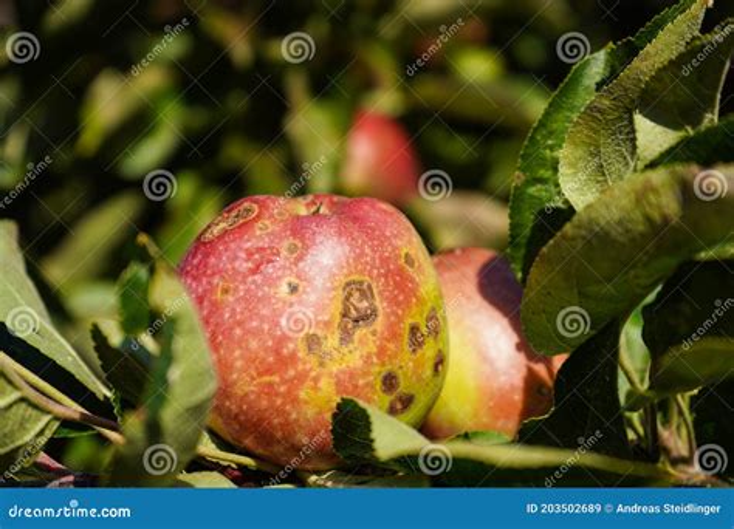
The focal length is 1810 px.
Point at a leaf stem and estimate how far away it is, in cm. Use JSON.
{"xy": [237, 460], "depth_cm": 47.3}
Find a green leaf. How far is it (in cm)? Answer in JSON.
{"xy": [471, 458], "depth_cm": 42.3}
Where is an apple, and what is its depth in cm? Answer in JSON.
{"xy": [316, 319], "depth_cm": 46.0}
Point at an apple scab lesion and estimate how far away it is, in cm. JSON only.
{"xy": [356, 310], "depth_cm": 46.3}
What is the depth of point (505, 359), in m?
0.527
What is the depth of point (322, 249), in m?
0.468
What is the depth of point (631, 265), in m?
0.421
